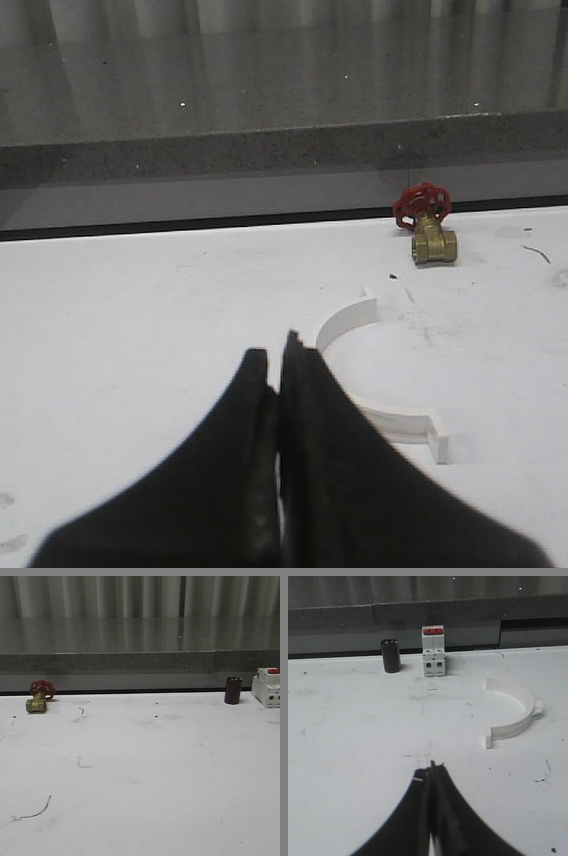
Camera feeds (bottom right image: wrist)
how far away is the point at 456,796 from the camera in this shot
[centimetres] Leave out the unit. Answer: 9.0
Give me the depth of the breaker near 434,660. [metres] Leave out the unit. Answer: 0.466
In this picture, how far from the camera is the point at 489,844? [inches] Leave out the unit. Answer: 2.6
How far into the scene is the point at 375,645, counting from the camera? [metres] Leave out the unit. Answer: 0.564
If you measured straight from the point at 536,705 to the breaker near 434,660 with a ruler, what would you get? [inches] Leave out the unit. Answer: 6.8
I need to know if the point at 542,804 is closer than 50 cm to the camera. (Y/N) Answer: Y
